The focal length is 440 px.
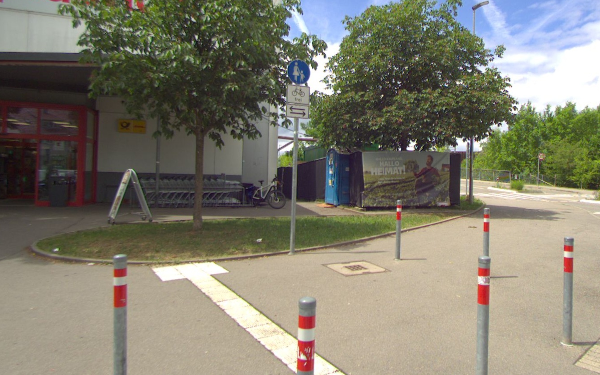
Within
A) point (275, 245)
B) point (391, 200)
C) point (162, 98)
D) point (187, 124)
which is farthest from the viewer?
point (391, 200)

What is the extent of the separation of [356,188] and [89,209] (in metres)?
9.10

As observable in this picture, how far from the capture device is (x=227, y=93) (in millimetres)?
9064

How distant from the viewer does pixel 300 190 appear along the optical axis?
78.1 ft

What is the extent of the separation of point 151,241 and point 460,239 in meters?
5.99

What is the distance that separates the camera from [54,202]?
53.8ft

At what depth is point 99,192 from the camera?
62.6ft

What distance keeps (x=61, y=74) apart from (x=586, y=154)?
1548 inches

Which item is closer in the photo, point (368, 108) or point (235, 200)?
point (368, 108)

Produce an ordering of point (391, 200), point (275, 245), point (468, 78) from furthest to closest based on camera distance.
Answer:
point (391, 200), point (468, 78), point (275, 245)

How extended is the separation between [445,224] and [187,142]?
12515 millimetres

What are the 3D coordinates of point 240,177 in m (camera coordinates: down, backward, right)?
(-0.45, -20.34, -2.63)

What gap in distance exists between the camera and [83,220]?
42.0ft

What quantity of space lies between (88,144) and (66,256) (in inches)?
500

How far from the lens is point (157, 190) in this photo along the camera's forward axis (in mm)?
16494

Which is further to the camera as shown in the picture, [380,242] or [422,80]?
[422,80]

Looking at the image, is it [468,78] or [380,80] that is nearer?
[468,78]

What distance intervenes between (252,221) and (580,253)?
24.9 feet

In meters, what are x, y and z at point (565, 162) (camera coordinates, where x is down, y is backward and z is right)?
(-2.17, -38.67, 24.33)

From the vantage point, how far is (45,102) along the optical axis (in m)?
16.9

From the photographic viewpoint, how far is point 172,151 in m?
19.7

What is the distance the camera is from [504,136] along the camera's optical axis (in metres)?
48.1

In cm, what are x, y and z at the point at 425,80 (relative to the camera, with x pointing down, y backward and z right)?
(-410, -1719, 499)
